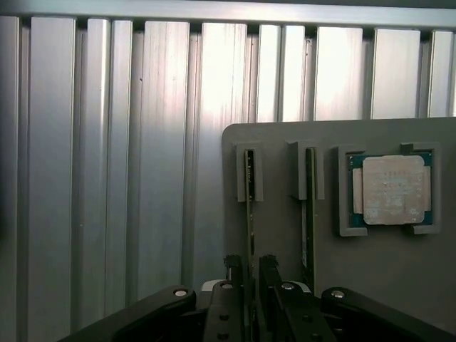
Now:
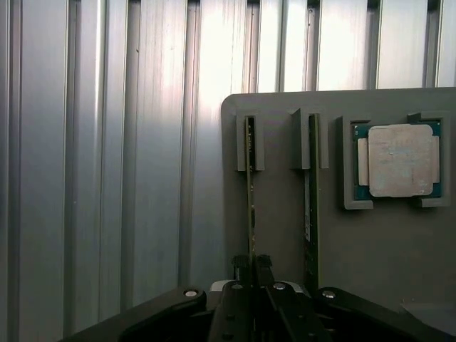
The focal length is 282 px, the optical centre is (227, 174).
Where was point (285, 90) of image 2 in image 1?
[283, 116]
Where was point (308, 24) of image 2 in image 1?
[306, 54]
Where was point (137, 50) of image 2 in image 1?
[141, 79]
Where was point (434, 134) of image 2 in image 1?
[425, 164]
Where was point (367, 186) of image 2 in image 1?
[361, 214]
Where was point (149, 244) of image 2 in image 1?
[153, 266]
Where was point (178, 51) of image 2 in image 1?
[180, 80]
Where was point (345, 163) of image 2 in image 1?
[340, 192]
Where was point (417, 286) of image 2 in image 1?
[409, 308]
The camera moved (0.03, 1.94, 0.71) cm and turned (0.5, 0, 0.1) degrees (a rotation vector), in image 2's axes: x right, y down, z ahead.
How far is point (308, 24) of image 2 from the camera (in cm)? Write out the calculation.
Match in image 1: (306, 54)
Lens distortion: small
Without the rotation = (306, 54) rotated by (-0.5, 0, -0.1) degrees = (306, 57)
Disparity in y = 57 - 24 = 33 px
Pixels from centre = 57 - 174 = -117 px
Depth = (focal length * move down - pixels from centre * move ahead) / disparity = (282 * 1.94 - (-117) * 0.71) / 33 = (547.08 - (-83.07)) / 33 = 630.15 / 33 = 19.1 cm
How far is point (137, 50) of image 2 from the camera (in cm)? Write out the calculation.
Match in image 1: (141, 79)
Lens distortion: small
Without the rotation = (141, 79) rotated by (-0.5, 0, -0.1) degrees = (141, 82)
Disparity in y = 82 - 50 = 32 px
Pixels from centre = 82 - 174 = -92 px
Depth = (focal length * move down - pixels from centre * move ahead) / disparity = (282 * 1.94 - (-92) * 0.71) / 32 = (547.08 - (-65.32)) / 32 = 612.4 / 32 = 19.1 cm
